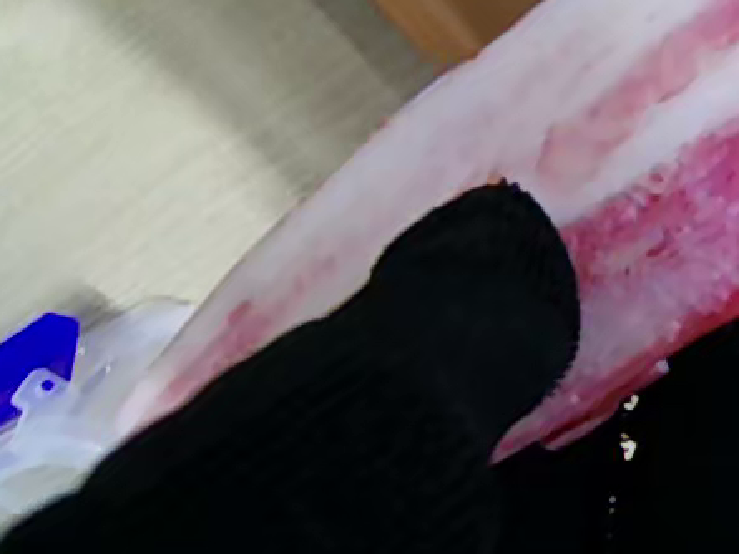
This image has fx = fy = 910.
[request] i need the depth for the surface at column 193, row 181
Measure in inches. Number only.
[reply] 10.9
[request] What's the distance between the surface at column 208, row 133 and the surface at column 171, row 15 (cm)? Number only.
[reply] 3.4
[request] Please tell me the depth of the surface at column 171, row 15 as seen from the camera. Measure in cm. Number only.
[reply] 24.2
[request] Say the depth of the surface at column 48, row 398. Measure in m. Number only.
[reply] 0.297
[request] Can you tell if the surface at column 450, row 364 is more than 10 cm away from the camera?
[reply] no
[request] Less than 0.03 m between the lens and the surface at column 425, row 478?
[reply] no
